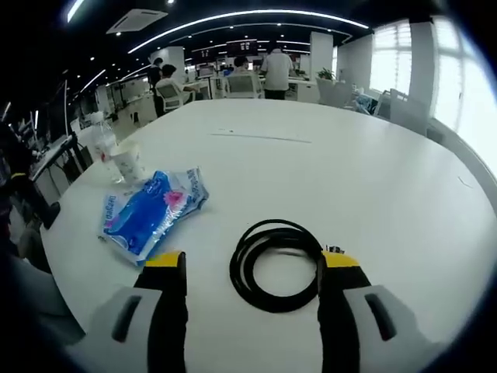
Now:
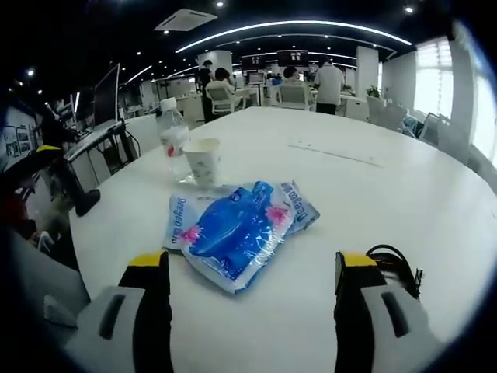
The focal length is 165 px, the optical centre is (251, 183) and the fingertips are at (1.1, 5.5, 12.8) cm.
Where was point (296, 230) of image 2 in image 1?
[191, 210]
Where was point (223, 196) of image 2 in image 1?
[141, 189]
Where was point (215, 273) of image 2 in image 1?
[126, 250]
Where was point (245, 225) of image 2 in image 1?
[150, 210]
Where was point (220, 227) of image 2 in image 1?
[132, 214]
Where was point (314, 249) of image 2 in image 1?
[207, 226]
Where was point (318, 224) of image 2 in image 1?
[215, 204]
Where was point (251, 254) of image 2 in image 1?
[151, 233]
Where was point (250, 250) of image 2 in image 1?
[151, 230]
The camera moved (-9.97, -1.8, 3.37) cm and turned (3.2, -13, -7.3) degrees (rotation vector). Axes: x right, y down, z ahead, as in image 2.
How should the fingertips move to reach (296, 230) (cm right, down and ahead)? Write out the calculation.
Match in image 1: (191, 210)
Lens distortion: too large to triangulate
Depth by eye ≈ 20.8 cm
Right of the camera ≈ 6.0 cm
Down from the camera ≈ 6.3 cm
Offset = (right, down, depth) − fingertips = (6.0, 6.3, 20.8) − (1.1, 5.5, 12.8) = (4.9, 0.8, 8.0) cm
Is that point where the fingertips would close? no
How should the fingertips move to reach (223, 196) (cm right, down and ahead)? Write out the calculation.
Match in image 1: (141, 189)
Lens distortion: too large to triangulate
Depth by eye ≈ 26.9 cm
Right of the camera ≈ -4.7 cm
Down from the camera ≈ 2.2 cm
Offset = (right, down, depth) − fingertips = (-4.7, 2.2, 26.9) − (1.1, 5.5, 12.8) = (-5.8, -3.3, 14.1) cm
Is that point where the fingertips would close? no
